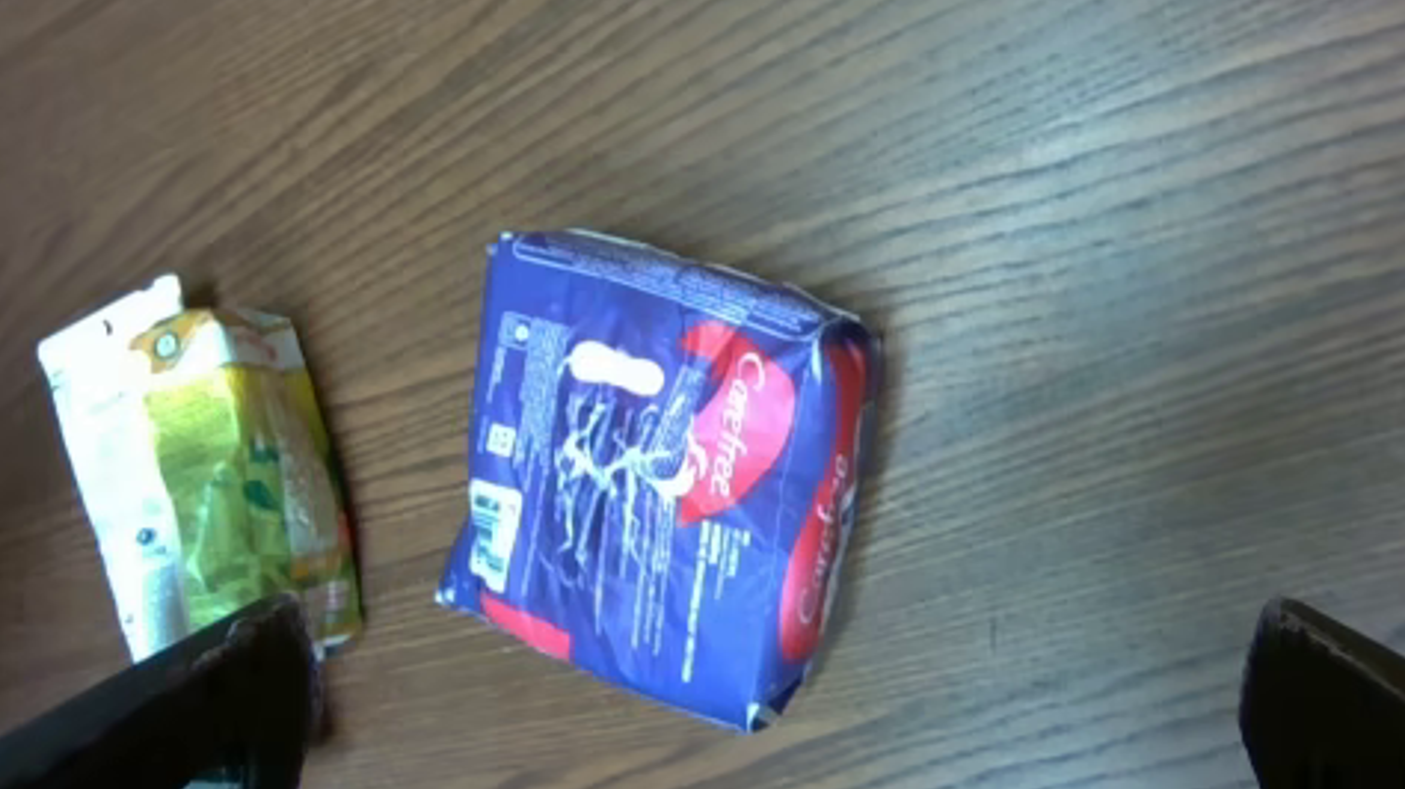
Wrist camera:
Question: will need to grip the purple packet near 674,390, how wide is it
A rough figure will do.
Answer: Approximately 12 cm.

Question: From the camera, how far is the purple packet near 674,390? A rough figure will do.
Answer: That's 27 cm.

